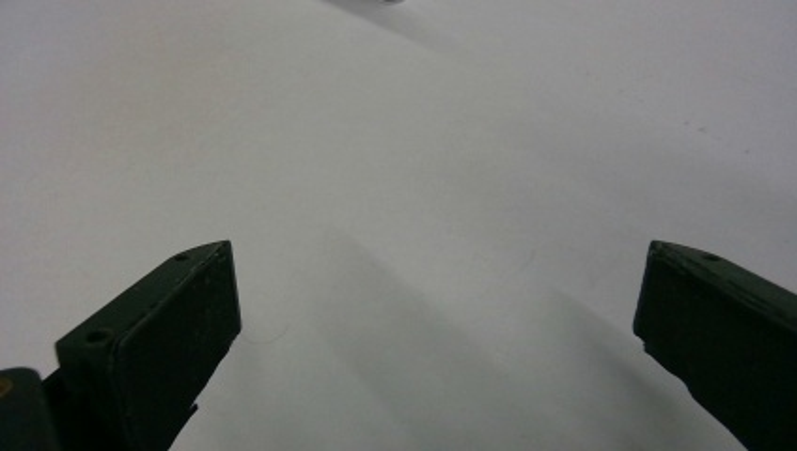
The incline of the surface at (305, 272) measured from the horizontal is 0 deg.
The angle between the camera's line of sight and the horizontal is 58 deg.
